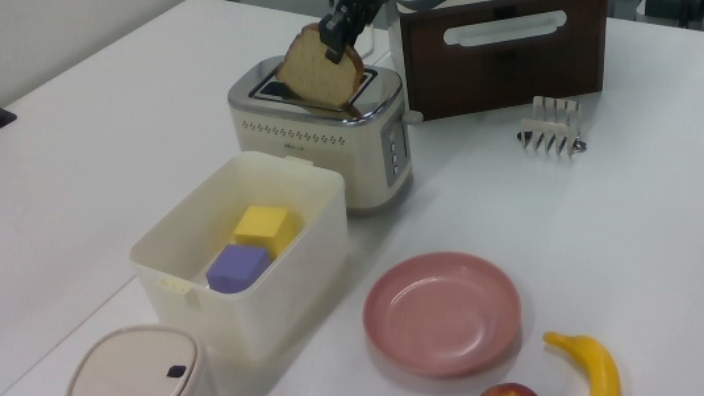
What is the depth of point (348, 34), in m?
1.018
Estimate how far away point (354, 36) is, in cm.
106.6
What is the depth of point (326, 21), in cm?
96.9
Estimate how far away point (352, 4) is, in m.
0.967
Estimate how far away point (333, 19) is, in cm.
97.2
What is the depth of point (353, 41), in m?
1.073
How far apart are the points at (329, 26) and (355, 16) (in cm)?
4.5
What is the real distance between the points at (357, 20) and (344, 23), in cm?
2.6
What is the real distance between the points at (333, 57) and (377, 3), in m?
0.123
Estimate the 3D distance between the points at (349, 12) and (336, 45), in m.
0.051
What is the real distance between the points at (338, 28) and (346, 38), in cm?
5.3
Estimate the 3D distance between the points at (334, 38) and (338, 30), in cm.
1.7
